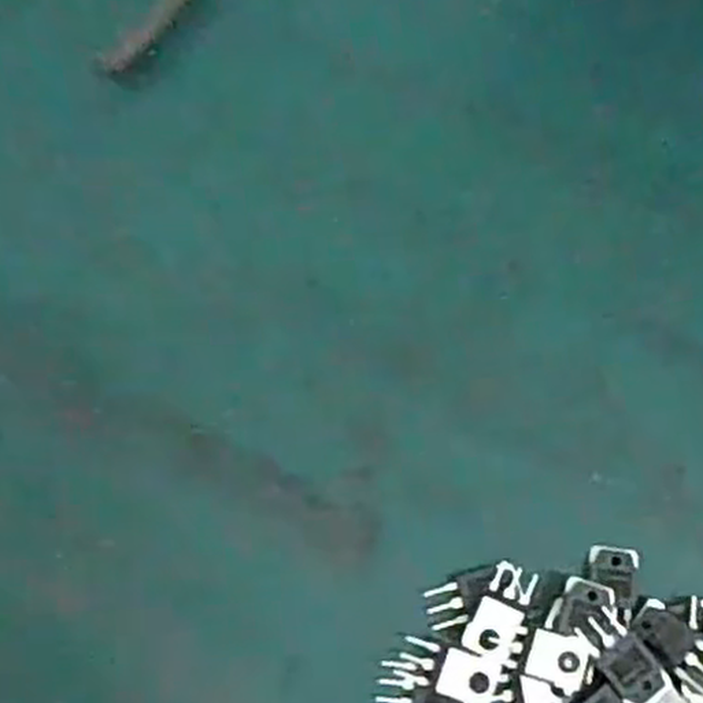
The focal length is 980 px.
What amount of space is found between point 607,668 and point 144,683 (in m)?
0.144

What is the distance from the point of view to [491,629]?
0.983 ft

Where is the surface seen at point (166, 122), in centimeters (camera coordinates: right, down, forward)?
(-7.0, -8.8, 39.0)

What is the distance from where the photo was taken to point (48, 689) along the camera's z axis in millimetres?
309

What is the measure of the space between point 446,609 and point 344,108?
0.645 feet

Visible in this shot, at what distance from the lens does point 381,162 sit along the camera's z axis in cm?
38.0

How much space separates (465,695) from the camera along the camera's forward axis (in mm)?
292

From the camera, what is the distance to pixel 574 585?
30.2cm

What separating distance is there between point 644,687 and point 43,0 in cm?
34.9

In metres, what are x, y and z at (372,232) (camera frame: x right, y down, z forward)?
(0.008, -0.044, 0.369)

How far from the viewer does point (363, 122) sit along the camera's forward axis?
38.7 centimetres

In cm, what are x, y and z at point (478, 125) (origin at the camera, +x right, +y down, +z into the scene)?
(5.0, -8.8, 38.5)

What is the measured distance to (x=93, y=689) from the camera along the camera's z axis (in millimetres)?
308

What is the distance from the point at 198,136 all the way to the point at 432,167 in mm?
91

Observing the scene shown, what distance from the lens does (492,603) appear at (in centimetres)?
30.4

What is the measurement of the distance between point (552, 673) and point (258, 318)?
16.0cm

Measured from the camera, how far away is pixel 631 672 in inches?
11.21
